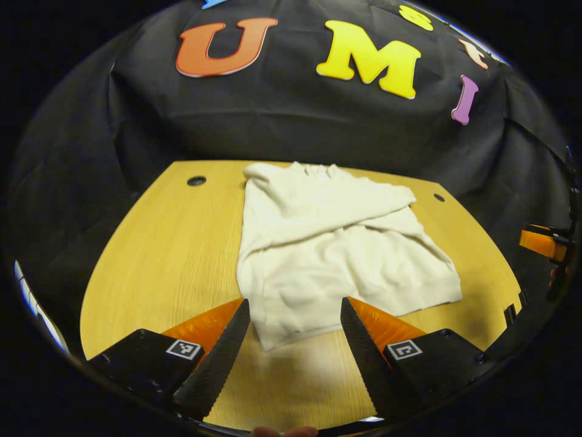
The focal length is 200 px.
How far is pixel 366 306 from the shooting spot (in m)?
0.117

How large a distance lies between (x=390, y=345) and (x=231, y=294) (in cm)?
21.7

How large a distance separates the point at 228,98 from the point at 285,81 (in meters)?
0.173

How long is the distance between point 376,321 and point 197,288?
9.02 inches

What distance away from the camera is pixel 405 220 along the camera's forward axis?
36.4 cm

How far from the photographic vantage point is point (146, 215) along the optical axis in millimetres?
338

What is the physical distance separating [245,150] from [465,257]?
717 mm

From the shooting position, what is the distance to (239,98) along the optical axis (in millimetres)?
448

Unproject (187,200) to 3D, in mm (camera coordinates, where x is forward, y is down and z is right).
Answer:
(391, -46, -232)

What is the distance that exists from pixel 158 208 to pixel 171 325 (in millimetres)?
290

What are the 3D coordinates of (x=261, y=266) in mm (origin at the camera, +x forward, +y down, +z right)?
(263, 76, -42)

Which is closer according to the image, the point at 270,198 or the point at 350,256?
the point at 350,256

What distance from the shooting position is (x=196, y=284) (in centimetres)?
23.4

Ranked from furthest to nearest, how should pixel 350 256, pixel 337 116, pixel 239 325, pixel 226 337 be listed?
pixel 337 116
pixel 350 256
pixel 239 325
pixel 226 337

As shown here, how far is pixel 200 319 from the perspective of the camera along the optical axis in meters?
0.098

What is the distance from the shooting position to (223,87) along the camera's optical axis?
415 mm

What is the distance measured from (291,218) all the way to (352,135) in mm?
415

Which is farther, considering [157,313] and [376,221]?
[376,221]

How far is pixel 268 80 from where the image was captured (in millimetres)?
418

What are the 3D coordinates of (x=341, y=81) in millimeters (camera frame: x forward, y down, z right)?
(416, -457, 140)

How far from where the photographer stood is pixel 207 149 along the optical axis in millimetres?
557

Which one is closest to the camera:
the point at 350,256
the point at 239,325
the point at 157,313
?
the point at 239,325

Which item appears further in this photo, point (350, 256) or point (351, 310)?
point (350, 256)
